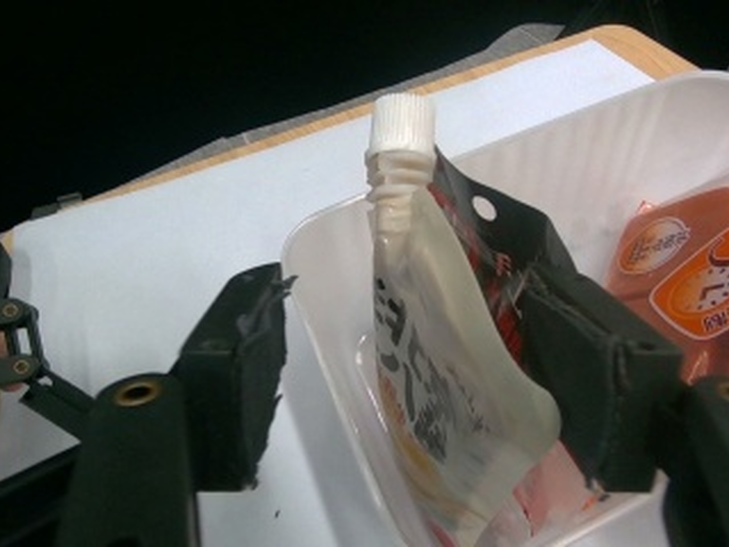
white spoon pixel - not in view
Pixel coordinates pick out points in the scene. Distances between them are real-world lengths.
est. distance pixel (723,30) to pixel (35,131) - 53.5 inches
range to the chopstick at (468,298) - no chopstick in this image
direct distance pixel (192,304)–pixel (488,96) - 10.9 inches
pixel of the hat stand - no hat stand in this image
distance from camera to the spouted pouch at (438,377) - 3.8 inches
